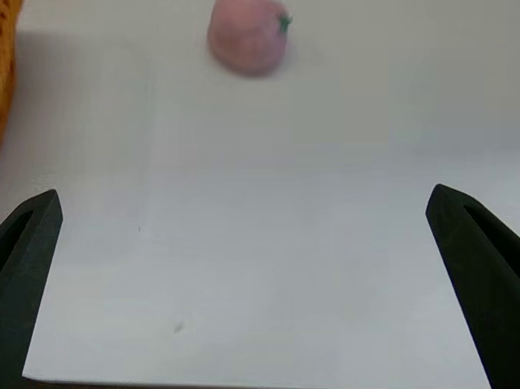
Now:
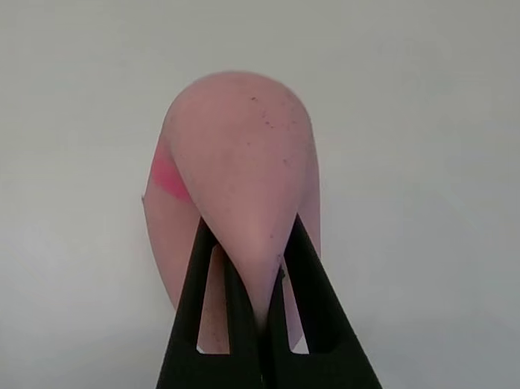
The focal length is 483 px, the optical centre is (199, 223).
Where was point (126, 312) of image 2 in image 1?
[198, 56]
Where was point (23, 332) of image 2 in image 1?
[153, 58]
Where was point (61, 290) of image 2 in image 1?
[170, 46]
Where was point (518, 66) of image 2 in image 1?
out of view
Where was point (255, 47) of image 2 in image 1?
out of view
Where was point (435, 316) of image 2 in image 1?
[339, 71]
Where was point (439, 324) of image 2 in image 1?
[341, 74]
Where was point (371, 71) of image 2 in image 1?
out of view
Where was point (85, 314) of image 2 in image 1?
[180, 55]
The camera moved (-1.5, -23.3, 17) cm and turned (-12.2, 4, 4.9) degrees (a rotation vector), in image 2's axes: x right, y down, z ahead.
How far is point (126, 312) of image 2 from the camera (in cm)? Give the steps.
Same point in image 1: (198, 56)
Lens distortion: small
Without the rotation = (198, 56) rotated by (12.2, -4, -4.9) degrees = (142, -69)
Shift in y = -69 - 312 = -381 px
Pixels from centre = -69 - 223 = -292 px
Depth = (focal length · move down - pixels from centre · move ahead) / shift = (483 · (-23.3) - (-292) · 17) / (-381) = (-11253.9 - (-4964)) / (-381) = -6289.9 / (-381) = 16.5 cm
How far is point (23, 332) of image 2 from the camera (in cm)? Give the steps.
Same point in image 1: (153, 58)
Lens distortion: small
Without the rotation = (153, 58) rotated by (12.2, -4, -4.9) degrees = (92, -64)
Shift in y = -64 - 332 = -396 px
Pixels from centre = -64 - 223 = -287 px
Depth = (focal length · move down - pixels from centre · move ahead) / shift = (483 · (-23.3) - (-287) · 17) / (-396) = (-11253.9 - (-4879)) / (-396) = -6374.9 / (-396) = 16.1 cm
